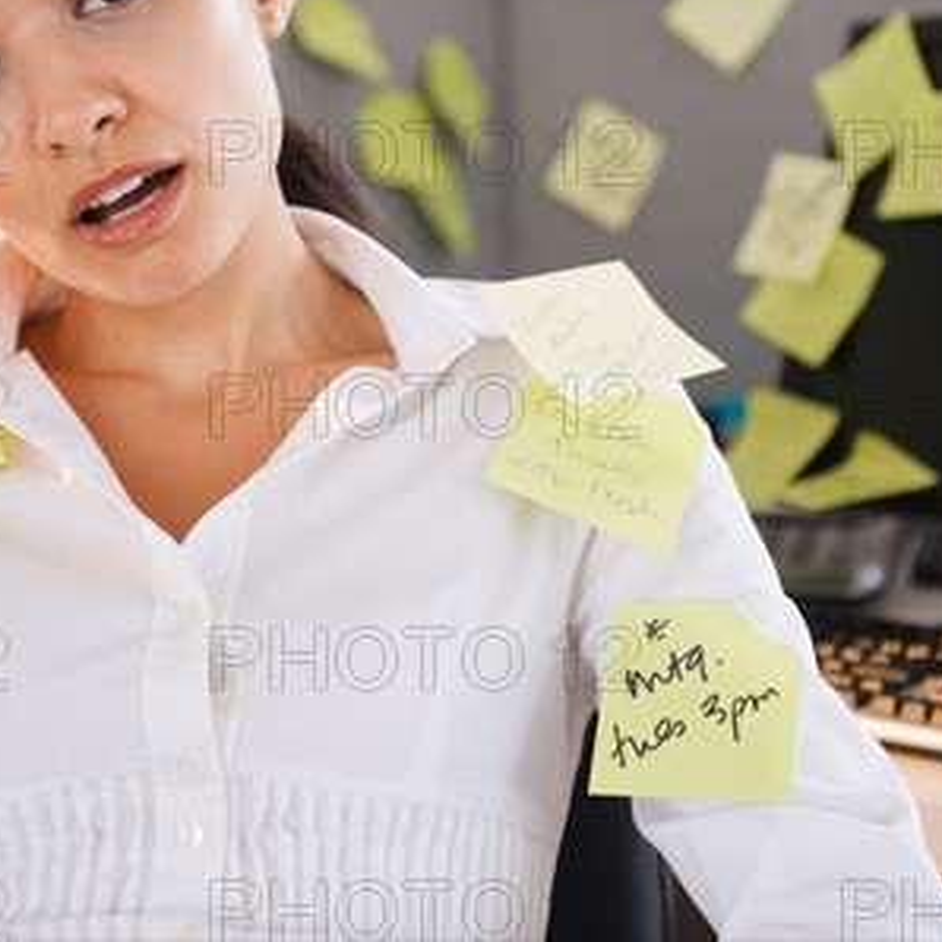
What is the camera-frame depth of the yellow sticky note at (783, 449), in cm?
158.3
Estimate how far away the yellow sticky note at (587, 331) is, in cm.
112.7
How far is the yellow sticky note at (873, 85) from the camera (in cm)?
159.3
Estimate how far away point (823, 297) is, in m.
1.59
